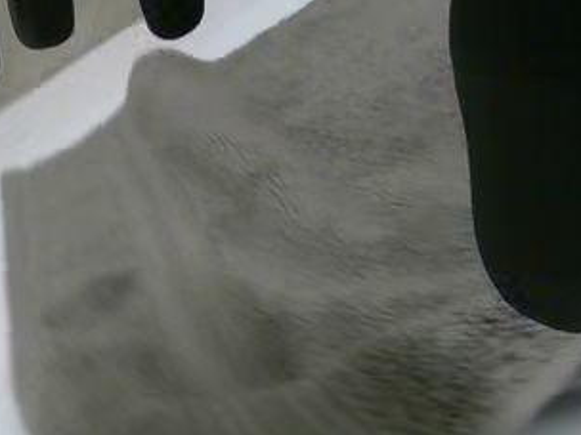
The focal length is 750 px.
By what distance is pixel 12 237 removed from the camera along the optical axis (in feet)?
1.296

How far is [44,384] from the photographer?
28.2 cm

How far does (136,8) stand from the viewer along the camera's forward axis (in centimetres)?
70.8

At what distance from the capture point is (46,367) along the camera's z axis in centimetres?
29.1

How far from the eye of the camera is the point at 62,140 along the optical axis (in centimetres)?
51.8

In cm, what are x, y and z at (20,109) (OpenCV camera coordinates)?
(-24.0, -9.7, 64.5)

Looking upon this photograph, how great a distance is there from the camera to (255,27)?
52.6 centimetres

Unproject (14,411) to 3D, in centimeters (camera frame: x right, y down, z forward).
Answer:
(-10.8, 7.6, 28.0)

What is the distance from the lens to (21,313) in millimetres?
331

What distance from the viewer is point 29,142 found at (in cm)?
54.7

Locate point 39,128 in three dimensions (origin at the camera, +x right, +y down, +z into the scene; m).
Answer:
(-0.195, -0.070, 0.565)

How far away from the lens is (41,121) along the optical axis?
0.583 m
